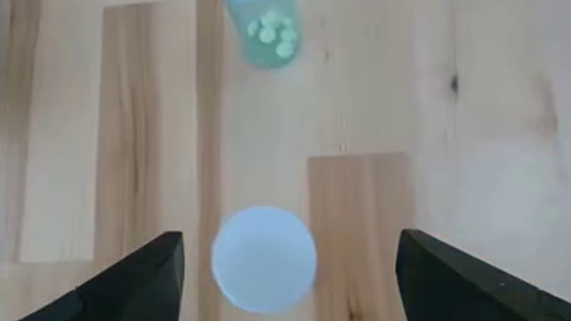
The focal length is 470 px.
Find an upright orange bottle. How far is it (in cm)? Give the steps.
Pixel: (265, 257)
Opposite edges: (263, 206), (263, 313)
Apparent span = 313 - 206 = 107 px
Physical span: about 2.6 cm
Depth = focal length * physical span / apparent span = 470 * 2.6 / 107 = 11.4 cm
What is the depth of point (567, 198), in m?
0.160
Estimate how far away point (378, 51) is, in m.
0.182
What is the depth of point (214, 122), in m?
0.189
